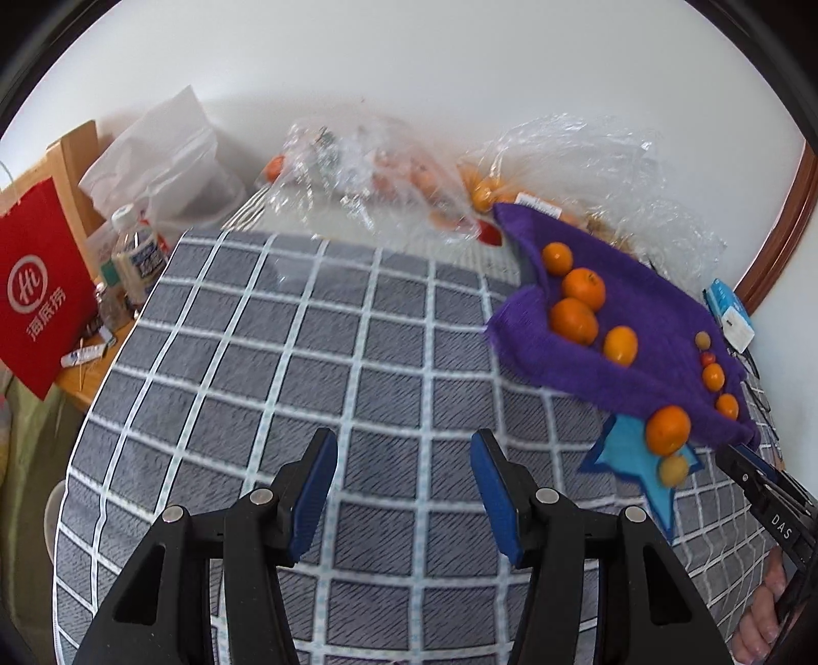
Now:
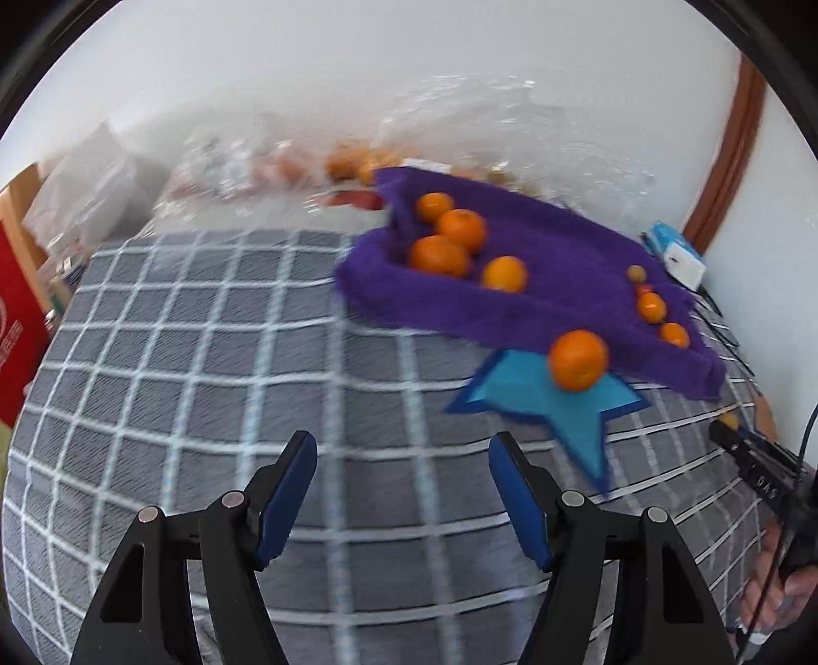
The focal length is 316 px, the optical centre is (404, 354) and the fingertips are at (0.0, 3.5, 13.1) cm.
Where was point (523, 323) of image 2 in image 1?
[635, 395]
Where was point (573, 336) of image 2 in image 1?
[669, 411]
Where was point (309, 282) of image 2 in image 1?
[458, 327]
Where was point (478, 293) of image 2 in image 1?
[610, 368]
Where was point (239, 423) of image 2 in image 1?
[410, 480]
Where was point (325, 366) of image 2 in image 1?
[494, 426]
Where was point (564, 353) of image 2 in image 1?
[661, 426]
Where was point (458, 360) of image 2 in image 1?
[585, 423]
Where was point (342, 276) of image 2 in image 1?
[496, 330]
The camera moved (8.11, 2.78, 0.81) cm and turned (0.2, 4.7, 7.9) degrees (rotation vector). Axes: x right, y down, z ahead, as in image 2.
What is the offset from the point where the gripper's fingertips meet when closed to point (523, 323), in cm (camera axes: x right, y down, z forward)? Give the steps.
In image 1: (635, 395)
Lens distortion: too large to triangulate
Estimated depth ≈ 18.3 cm
Right of the camera ≈ 7.3 cm
Down from the camera ≈ -1.9 cm
Offset = (right, down, depth) - fingertips = (7.3, -1.9, 18.3) - (0.0, 3.5, 13.1) = (7.3, -5.4, 5.2) cm
Would closing now pinch that exact spot? no
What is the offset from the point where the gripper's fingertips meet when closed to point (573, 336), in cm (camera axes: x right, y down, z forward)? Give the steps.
In image 1: (669, 411)
Lens distortion: too large to triangulate
Estimated depth ≈ 17.4 cm
Right of the camera ≈ 10.4 cm
Down from the camera ≈ -1.1 cm
Offset = (right, down, depth) - fingertips = (10.4, -1.1, 17.4) - (0.0, 3.5, 13.1) = (10.4, -4.6, 4.3) cm
Would closing now pinch that exact spot? no
